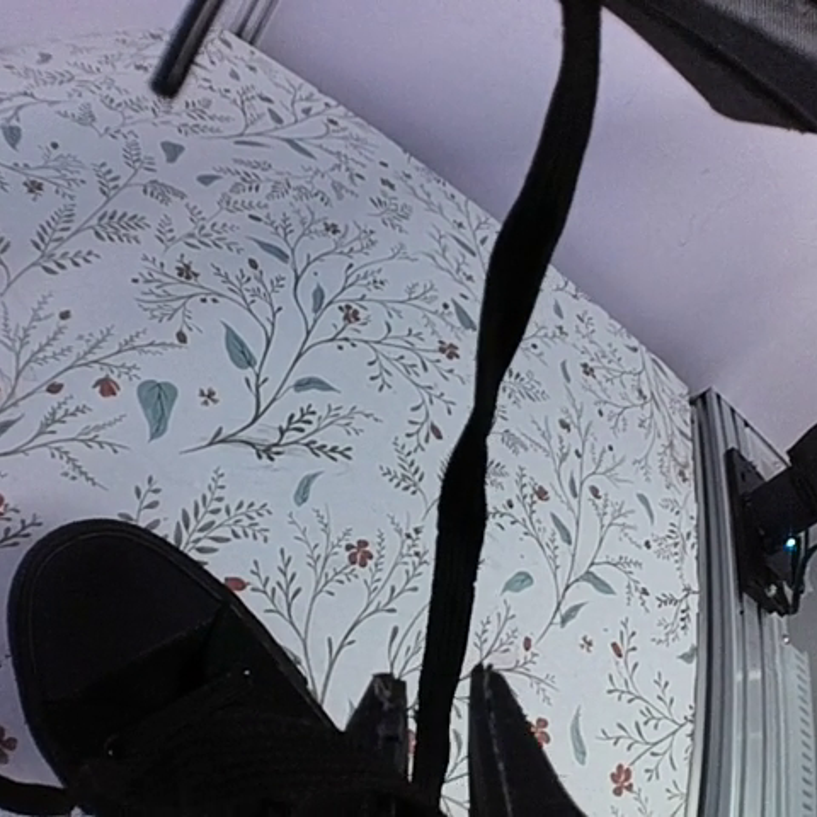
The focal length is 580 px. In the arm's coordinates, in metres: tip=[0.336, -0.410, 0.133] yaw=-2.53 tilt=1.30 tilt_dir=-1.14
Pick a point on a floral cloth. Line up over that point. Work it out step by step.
Floral cloth: pixel (188, 319)
Spot straight below the gripper: (243, 767)
Offset right in the image ≈ -0.075 m
Offset up in the image ≈ 0.201 m
Image right, in the arm's axes = (cos(yaw), sin(yaw)) = (cos(-2.53), sin(-2.53)) = (-0.819, -0.574)
Image up, in the arm's axes = (-sin(yaw), cos(yaw)) = (0.574, -0.819)
Move = offset right × image right + offset up × image up = -0.075 × (-0.819, -0.574) + 0.201 × (0.574, -0.819) = (0.177, -0.122) m
Target = tip + move = (0.336, -0.410) + (0.177, -0.122) = (0.513, -0.532) m
Length of the move = √(0.177² + (-0.122)²) = 0.215 m
Lined up to begin with (within 0.02 m)? 0.215 ≥ 0.02, so no
